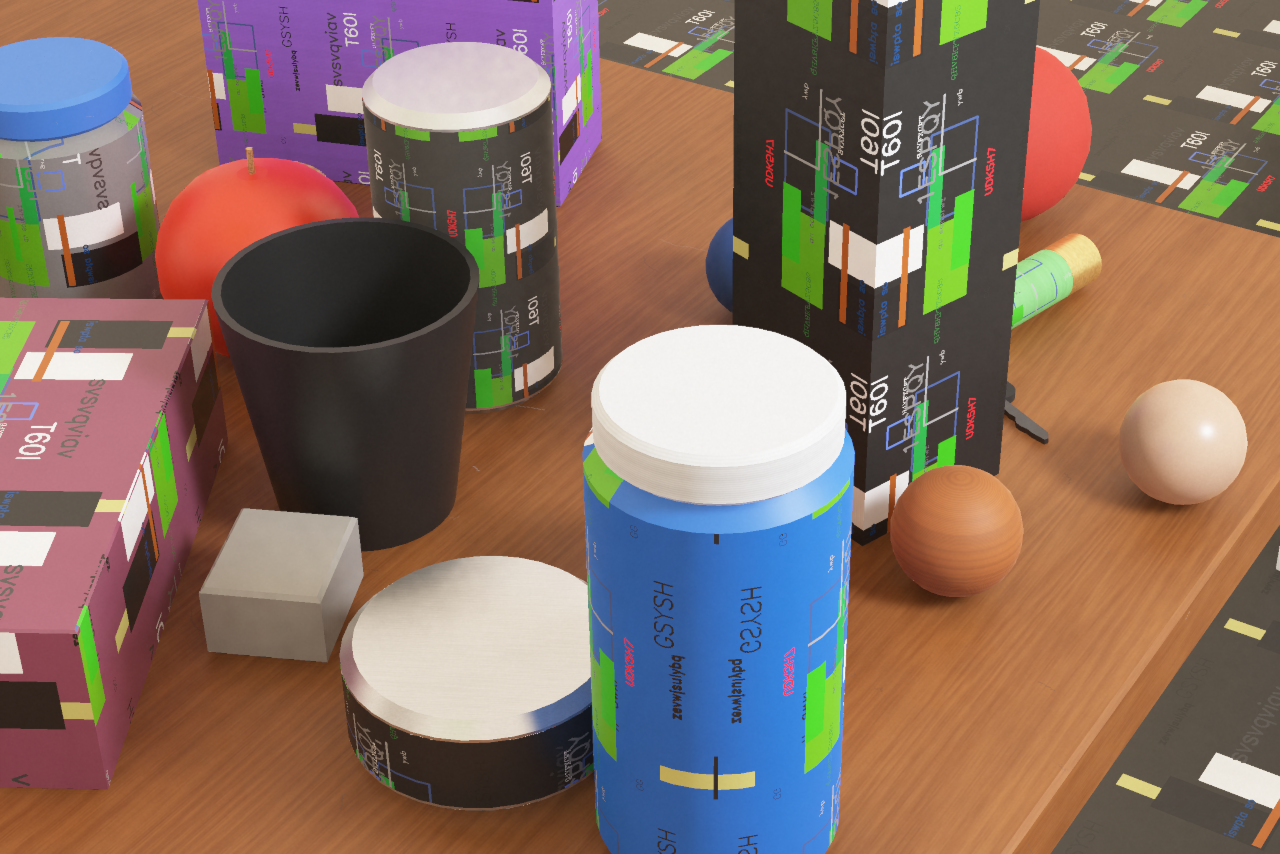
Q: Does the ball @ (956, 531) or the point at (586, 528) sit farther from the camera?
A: The ball @ (956, 531)
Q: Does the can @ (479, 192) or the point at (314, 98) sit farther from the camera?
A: The point at (314, 98)
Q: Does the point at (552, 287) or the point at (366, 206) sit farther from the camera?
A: The point at (366, 206)
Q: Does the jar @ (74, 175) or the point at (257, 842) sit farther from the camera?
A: The jar @ (74, 175)
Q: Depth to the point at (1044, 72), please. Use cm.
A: Roughly 91.5 centimetres
